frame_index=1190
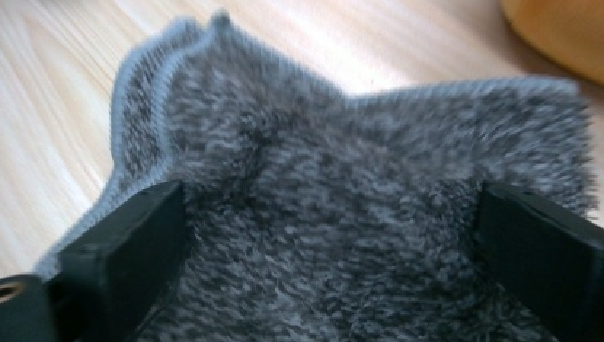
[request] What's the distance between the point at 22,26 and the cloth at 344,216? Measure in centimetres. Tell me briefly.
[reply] About 19.0 cm, straight-line.
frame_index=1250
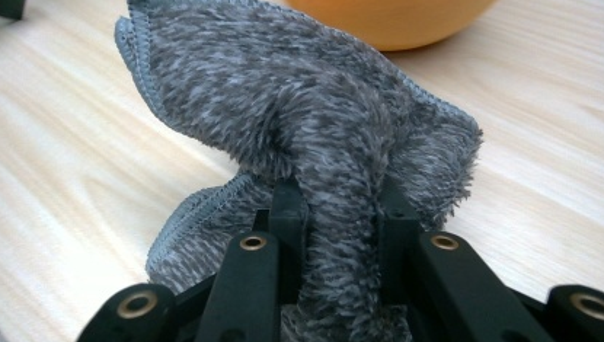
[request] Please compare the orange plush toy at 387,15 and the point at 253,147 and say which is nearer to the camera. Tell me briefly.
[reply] The point at 253,147, I think.
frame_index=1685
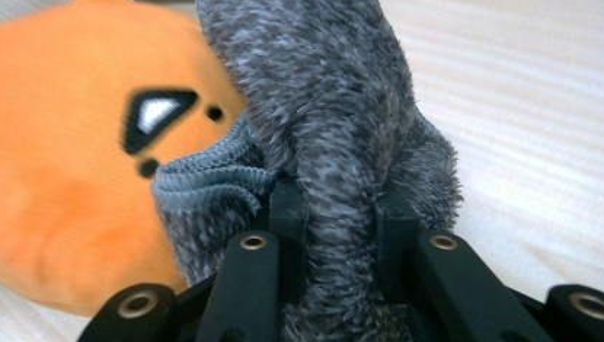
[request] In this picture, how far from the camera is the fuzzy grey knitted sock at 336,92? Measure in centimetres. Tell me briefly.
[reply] 8.1 cm from the camera.
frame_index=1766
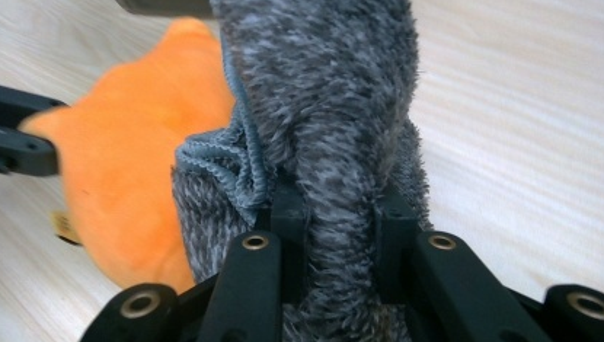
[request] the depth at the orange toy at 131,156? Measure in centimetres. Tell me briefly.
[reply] It's 11.8 cm away.
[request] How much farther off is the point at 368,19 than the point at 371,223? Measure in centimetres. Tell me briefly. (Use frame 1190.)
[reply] The gap is 6.7 cm.
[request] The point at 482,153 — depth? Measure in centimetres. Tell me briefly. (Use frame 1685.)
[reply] Maybe 17.2 cm.
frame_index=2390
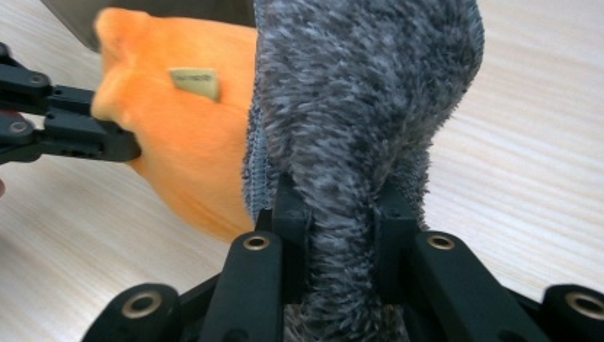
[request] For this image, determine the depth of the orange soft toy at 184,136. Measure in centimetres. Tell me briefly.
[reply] The depth is 13.2 cm.
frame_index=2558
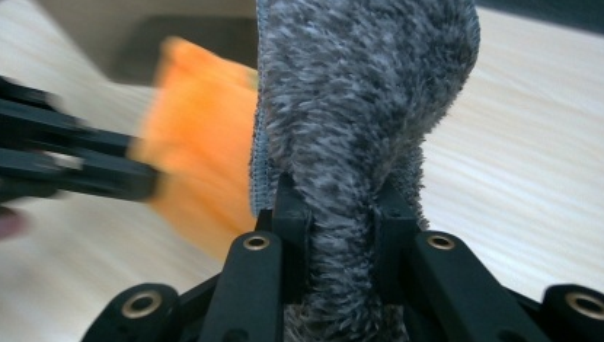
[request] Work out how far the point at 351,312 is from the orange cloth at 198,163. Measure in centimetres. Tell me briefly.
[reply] Around 10.3 cm.
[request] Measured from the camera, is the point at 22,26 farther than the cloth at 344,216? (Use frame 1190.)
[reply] yes
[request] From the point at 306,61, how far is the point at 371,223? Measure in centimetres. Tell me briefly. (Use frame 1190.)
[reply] About 8.9 cm, straight-line.
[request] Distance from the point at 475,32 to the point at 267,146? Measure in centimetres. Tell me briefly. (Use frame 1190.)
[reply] It comes to 12.3 cm.
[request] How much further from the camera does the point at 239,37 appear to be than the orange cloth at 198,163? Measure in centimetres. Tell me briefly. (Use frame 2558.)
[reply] Depth difference is 11.0 cm.
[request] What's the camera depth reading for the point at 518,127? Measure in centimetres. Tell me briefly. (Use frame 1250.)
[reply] Somewhere near 17.4 cm.
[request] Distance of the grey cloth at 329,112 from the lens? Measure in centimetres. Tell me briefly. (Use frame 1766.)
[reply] The camera is 7.9 cm from the grey cloth at 329,112.
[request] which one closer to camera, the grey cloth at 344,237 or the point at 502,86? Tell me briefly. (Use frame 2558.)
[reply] The grey cloth at 344,237 sits closer.
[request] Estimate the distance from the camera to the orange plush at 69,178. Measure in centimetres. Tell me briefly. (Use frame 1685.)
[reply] I'd say 10.1 cm.
